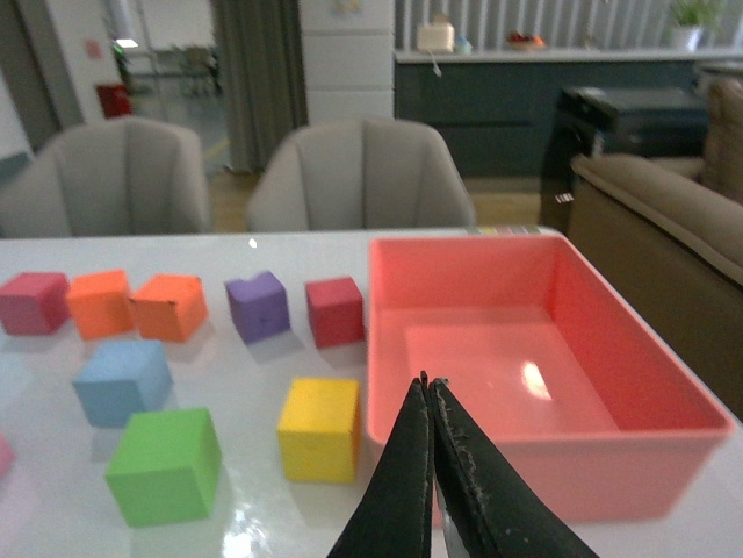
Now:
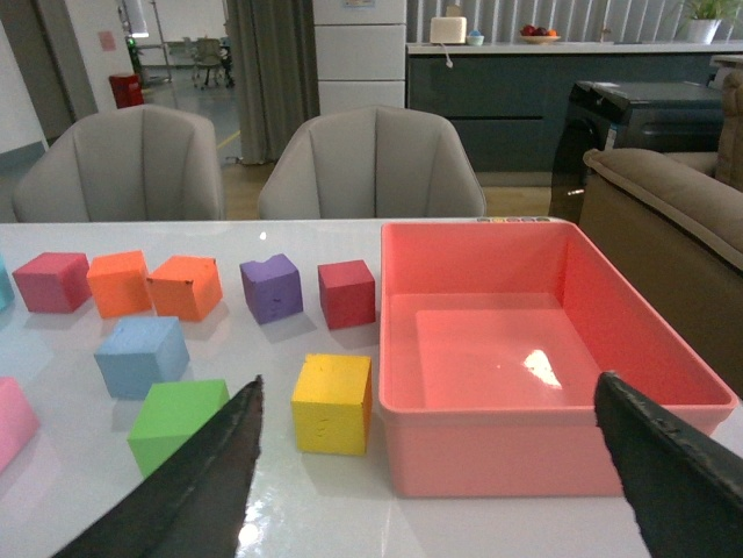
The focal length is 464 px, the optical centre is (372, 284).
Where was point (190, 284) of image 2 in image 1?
[174, 304]
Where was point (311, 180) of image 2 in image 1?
[299, 192]
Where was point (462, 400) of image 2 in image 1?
hidden
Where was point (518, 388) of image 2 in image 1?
[510, 408]
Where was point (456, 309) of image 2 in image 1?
[447, 325]
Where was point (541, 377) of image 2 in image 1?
[533, 396]
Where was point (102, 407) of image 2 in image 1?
[81, 436]
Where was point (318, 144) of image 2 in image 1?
[306, 156]
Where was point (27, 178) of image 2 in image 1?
[8, 192]
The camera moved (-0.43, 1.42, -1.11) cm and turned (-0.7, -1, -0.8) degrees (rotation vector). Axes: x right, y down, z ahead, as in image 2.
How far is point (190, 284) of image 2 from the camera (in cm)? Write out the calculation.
Match in image 1: (174, 304)
Lens distortion: small
With the camera's turn undone = (174, 304) rotated by (0.7, 1, 0.8) degrees = (183, 296)
Disparity in y = 296 − 284 = 12 px
Pixels from centre = 296 − 284 = 12 px
Depth = (focal length × move down − pixels from centre × move ahead) ÷ disparity = (464 × 1.42 − 12 × (-1.11)) ÷ 12 = (658.88 − (-13.32)) ÷ 12 = 672.2 ÷ 12 = 56.0 cm
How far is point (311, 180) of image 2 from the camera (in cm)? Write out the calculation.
Match in image 1: (299, 192)
Lens distortion: small
With the camera's turn undone = (299, 192) rotated by (0.7, 1, 0.8) degrees = (308, 185)
Disparity in y = 185 − 180 = 5 px, too small to triangulate
Estimated depth ≈ 102.5 cm
